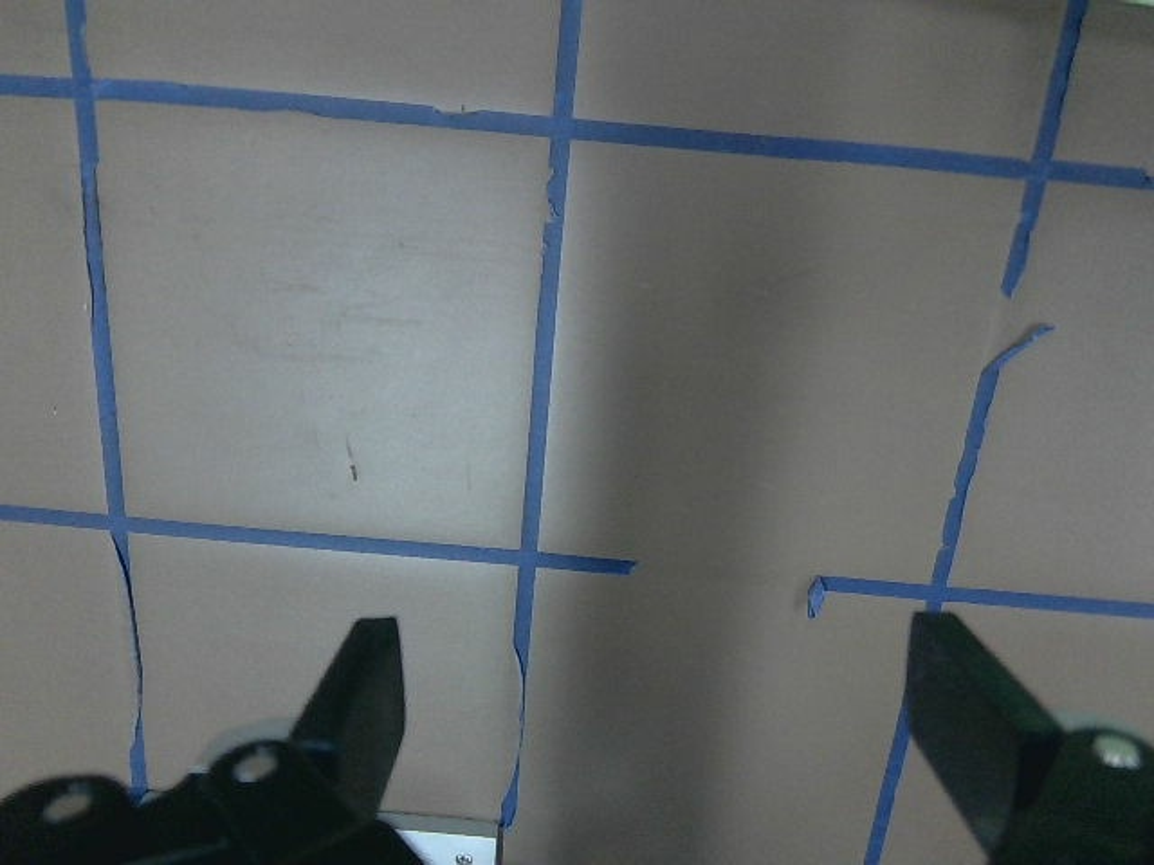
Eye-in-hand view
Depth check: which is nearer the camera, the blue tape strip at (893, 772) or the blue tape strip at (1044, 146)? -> The blue tape strip at (1044, 146).
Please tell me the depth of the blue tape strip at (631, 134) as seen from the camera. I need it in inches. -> 16.4 inches.
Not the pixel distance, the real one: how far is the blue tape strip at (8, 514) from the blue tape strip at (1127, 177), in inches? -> 24.9 inches.
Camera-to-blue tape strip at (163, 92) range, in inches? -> 16.2 inches.
